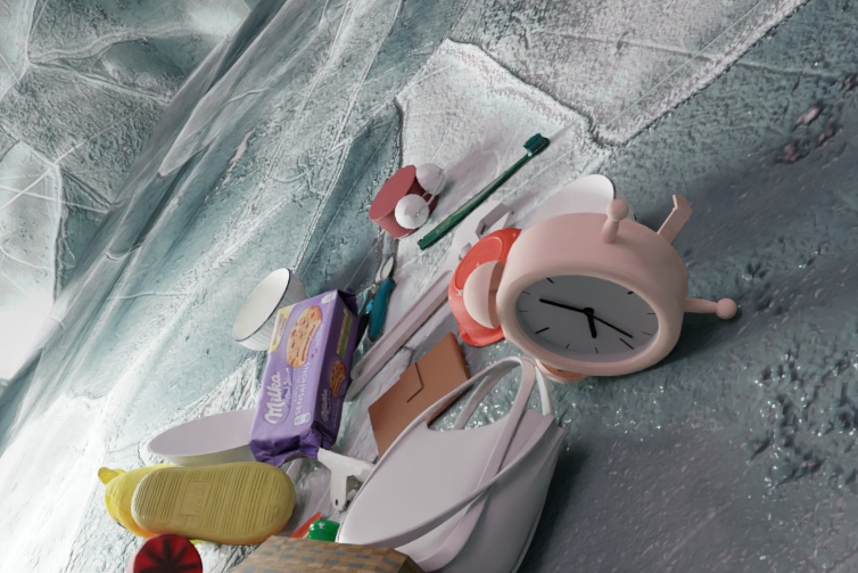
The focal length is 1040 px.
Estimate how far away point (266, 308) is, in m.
1.349
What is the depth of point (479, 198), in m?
1.147
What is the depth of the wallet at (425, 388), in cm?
100.9
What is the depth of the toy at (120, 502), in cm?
125.3
